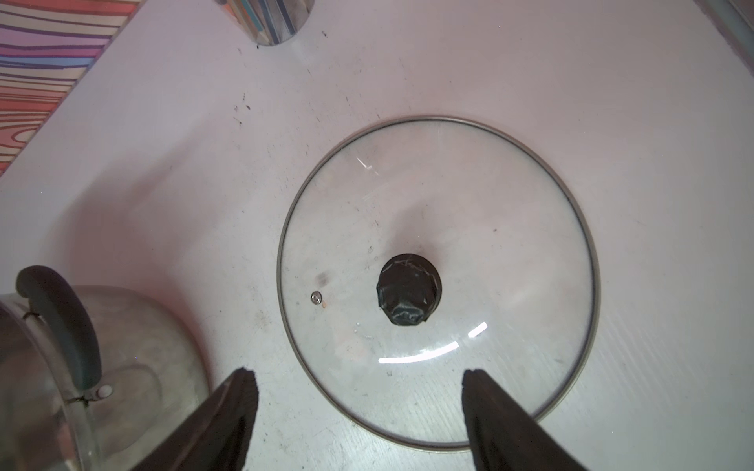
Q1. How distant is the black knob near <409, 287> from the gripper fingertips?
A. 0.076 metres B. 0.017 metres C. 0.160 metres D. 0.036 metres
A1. A.

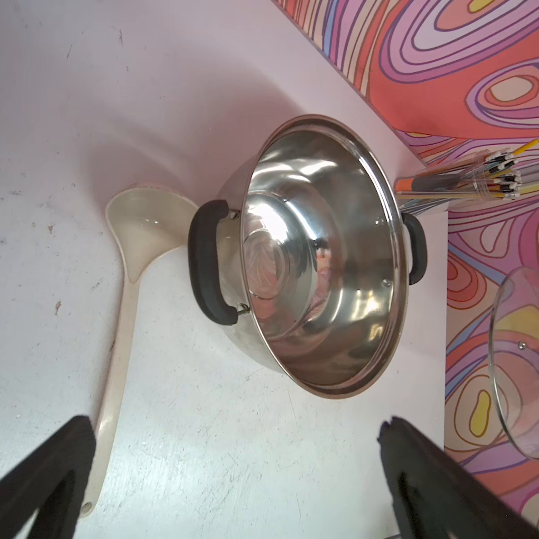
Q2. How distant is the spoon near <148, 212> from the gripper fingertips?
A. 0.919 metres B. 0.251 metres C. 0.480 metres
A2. B.

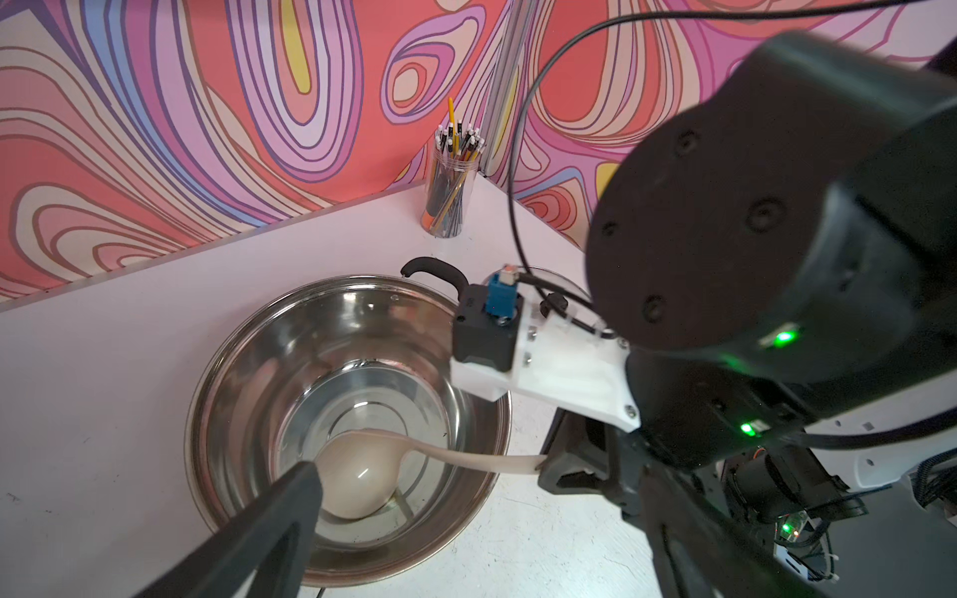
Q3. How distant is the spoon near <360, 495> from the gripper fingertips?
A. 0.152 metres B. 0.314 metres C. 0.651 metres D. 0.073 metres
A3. B.

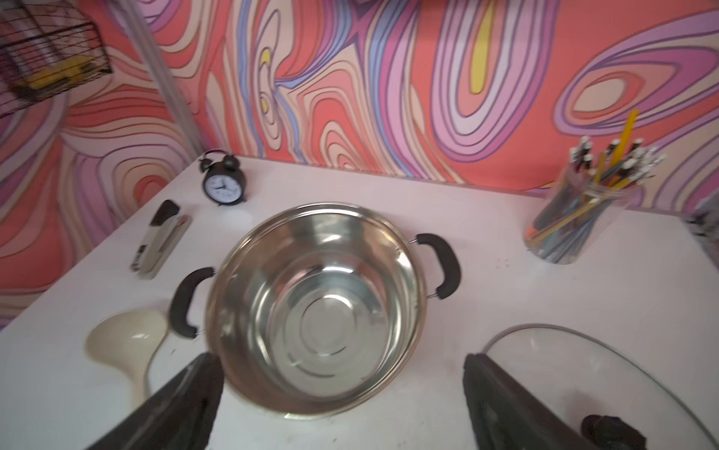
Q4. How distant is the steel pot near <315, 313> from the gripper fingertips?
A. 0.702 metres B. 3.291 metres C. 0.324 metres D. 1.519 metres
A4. C.

